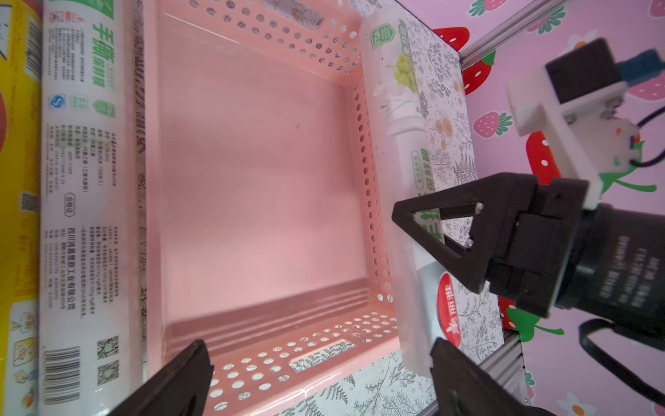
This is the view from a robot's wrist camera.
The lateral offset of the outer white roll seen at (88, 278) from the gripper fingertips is 14 centimeters left.
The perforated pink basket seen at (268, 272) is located 17 centimeters from the end effector's fingertips.
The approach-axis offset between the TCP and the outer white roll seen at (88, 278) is 5 centimeters.
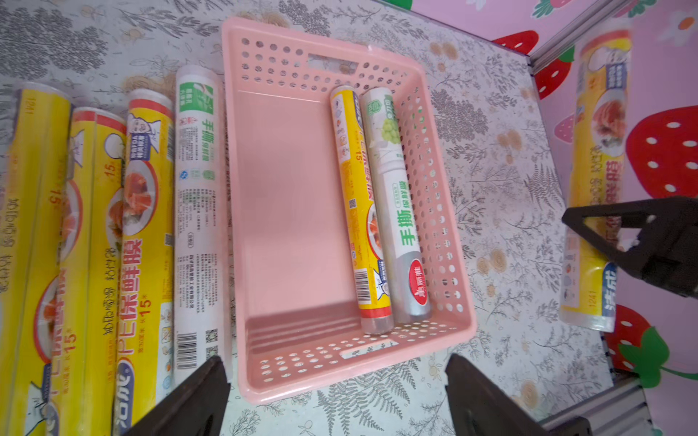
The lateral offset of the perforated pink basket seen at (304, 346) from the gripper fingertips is 4 centimeters left.
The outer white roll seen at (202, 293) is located 18 centimeters from the end effector's fingertips.
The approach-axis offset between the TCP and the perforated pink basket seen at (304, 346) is 13 centimeters.
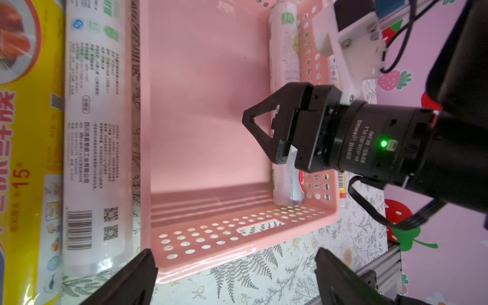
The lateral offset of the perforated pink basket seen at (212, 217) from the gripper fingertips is 4 centimeters left.
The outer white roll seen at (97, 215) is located 12 centimeters from the end effector's fingertips.
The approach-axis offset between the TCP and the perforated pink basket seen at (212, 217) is 11 centimeters.
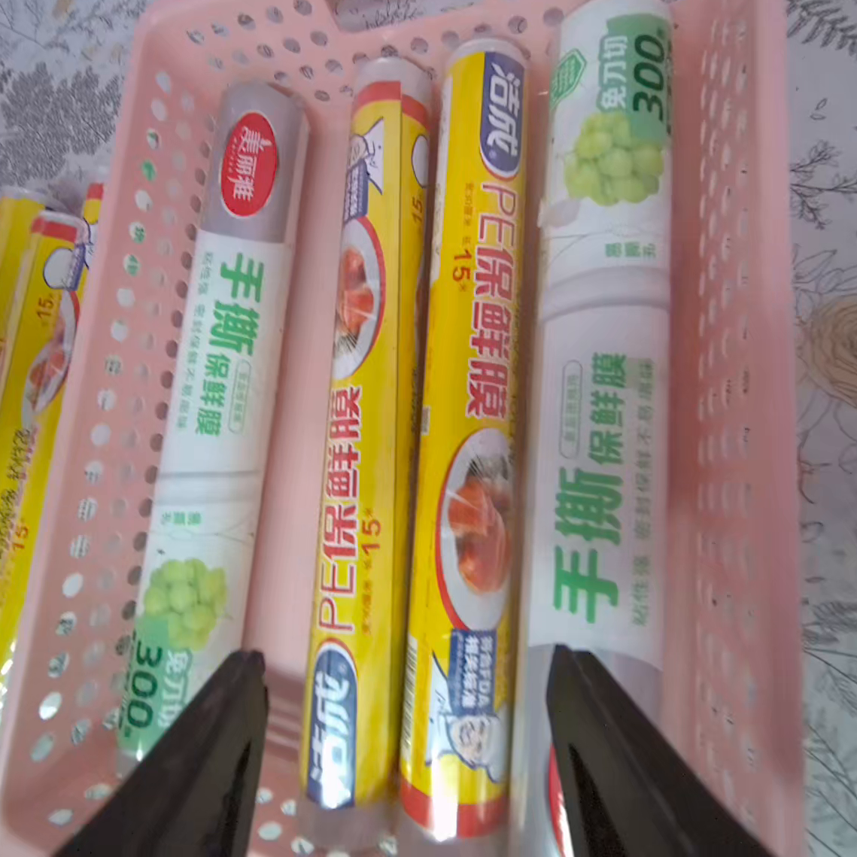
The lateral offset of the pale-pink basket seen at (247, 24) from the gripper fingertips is 7 centimeters left.
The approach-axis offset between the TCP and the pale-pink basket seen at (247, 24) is 22 centimeters.
